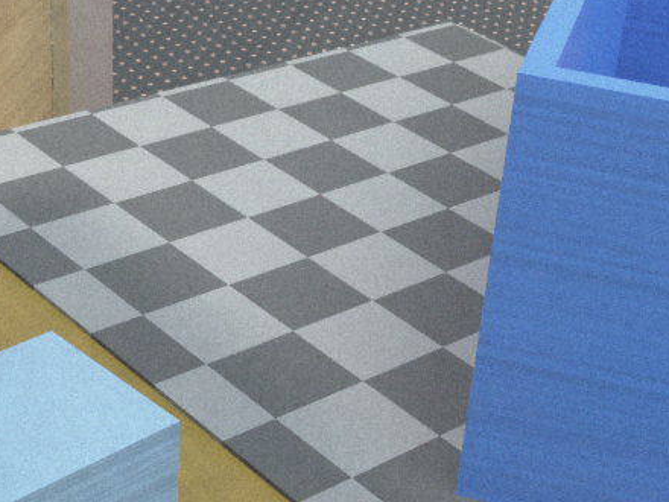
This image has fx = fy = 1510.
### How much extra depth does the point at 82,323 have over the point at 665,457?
The range offset of the point at 82,323 beyond the point at 665,457 is 0.083 m.

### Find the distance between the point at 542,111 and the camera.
The range from the camera to the point at 542,111 is 0.341 m.

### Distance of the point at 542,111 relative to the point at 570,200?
The Euclidean distance from the point at 570,200 to the point at 542,111 measures 0.023 m.

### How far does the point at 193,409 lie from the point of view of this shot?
The depth at the point at 193,409 is 0.422 m.

